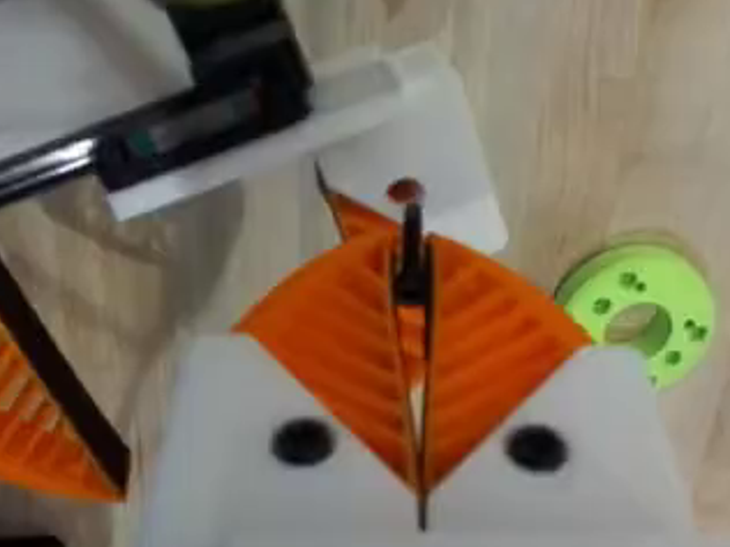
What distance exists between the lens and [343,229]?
22.6cm

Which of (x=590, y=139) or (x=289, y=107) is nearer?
(x=289, y=107)

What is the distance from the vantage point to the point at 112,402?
455 millimetres

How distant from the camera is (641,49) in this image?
15.27 inches

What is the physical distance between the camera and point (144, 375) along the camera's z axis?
449mm

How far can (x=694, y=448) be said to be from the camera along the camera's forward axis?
0.52 m

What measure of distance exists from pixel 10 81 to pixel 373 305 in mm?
82

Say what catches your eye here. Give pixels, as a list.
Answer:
- screwdriver (412, 345)

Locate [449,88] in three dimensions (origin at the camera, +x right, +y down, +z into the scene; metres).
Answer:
(0.020, -0.044, 0.198)

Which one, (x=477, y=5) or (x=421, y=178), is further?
(x=477, y=5)

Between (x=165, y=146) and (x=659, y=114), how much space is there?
0.960ft

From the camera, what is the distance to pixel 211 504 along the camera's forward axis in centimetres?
13.8

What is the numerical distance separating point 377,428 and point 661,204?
1.049ft

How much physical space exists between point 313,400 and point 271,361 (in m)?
0.01

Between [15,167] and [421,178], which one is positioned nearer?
[15,167]

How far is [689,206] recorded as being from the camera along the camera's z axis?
1.418 feet

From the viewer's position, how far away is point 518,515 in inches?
4.87

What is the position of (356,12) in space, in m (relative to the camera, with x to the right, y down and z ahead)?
(-0.003, -0.115, 0.366)
